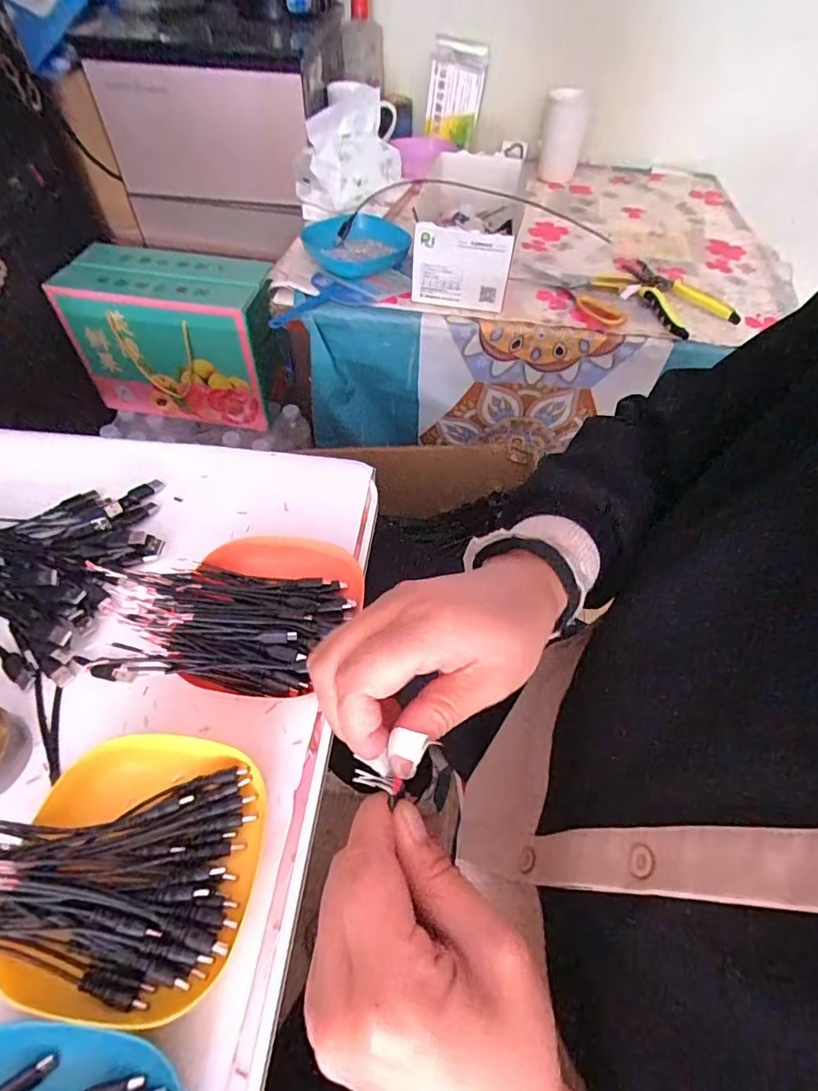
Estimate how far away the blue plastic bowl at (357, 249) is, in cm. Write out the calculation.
Opposite edges: (310, 257), (409, 232)
Actual span ≈ 14.5 cm
Span in the image = √((409 − 310)² + (257 − 232)²) = 102 px
Focal length ≈ 520 px
Distance = focal length × actual span / span in the image = 520 × 14.5 / 102 = 73.9 cm
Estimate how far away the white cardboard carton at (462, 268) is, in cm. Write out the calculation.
Opposite edges: (412, 262), (508, 277)
Actual span ≈ 12.2 cm
Span in the image = √((508 − 412)² + (277 − 262)²) = 97 px
Distance = focal length × actual span / span in the image = 520 × 12.2 / 97 = 65.4 cm
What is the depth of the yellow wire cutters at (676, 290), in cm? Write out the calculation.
Opposite edges: (618, 262), (740, 323)
Actual span ≈ 18.7 cm
Span in the image = √((740 − 618)² + (323 − 262)²) = 136 px
Distance = focal length × actual span / span in the image = 520 × 18.7 / 136 = 71.5 cm
